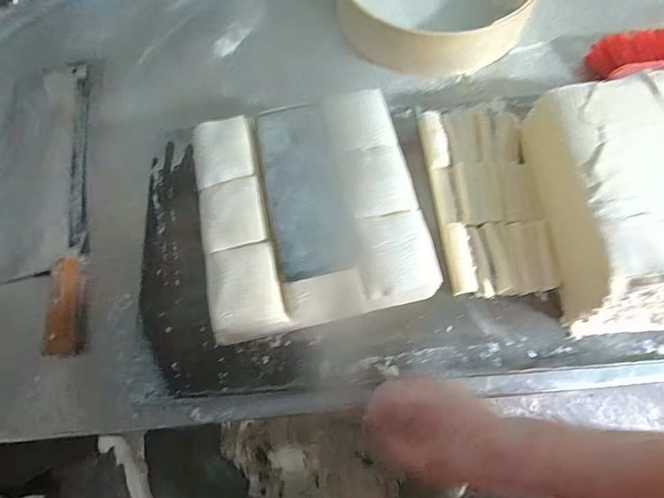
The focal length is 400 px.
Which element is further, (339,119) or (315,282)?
(339,119)

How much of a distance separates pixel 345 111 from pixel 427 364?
0.29 meters

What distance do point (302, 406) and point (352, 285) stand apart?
15.5 cm

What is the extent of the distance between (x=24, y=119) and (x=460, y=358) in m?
0.69

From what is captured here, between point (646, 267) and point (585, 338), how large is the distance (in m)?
0.11

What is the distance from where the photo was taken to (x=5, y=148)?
58.5 centimetres

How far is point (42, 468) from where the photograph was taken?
1.04 metres

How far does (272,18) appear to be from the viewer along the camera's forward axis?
651mm

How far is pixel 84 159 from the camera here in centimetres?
56.8

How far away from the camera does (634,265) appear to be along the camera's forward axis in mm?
379

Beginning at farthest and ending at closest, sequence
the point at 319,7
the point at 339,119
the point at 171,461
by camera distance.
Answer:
the point at 319,7 > the point at 171,461 > the point at 339,119

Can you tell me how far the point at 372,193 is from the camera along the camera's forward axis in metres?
0.41

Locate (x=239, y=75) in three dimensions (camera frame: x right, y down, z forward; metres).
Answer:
(-0.143, -0.267, 0.622)

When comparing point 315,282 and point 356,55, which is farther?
point 356,55

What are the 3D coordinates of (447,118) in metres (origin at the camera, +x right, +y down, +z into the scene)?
(0.152, -0.171, 0.531)

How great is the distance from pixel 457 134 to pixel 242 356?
0.38 m

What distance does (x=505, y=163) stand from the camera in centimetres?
51.1

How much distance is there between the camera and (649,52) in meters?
0.56

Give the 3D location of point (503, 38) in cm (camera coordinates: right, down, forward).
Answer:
(24.6, -30.1, 57.7)

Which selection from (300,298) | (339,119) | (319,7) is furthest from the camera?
(319,7)

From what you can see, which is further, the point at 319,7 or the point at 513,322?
the point at 319,7

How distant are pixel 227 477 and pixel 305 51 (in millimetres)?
677

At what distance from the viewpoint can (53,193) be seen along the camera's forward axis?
1.811ft
